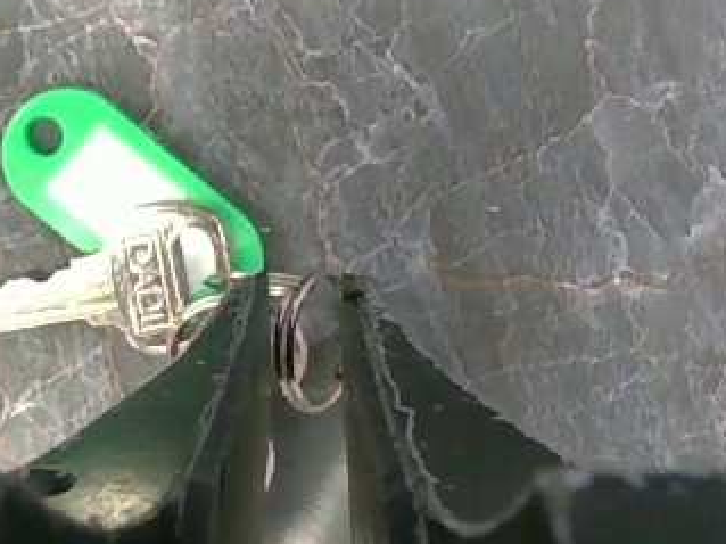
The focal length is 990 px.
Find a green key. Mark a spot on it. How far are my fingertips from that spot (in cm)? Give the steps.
Where the fingertips would meet: pixel (305, 296), depth ≈ 15.0 cm
Green key: pixel (83, 165), depth ≈ 16.0 cm
Ahead = object depth - fingertip depth = 16.0 - 15.0 = 1.0 cm
Right of the fingertips ≈ -3.6 cm
Down from the fingertips ≈ -2.0 cm
Total distance = √(ahead² + right² + down²) = √(1.0² + (-3.6)² + (-2.0)²) = 4.2 cm
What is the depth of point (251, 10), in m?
0.166
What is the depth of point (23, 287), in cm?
16.1
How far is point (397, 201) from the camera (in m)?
0.168
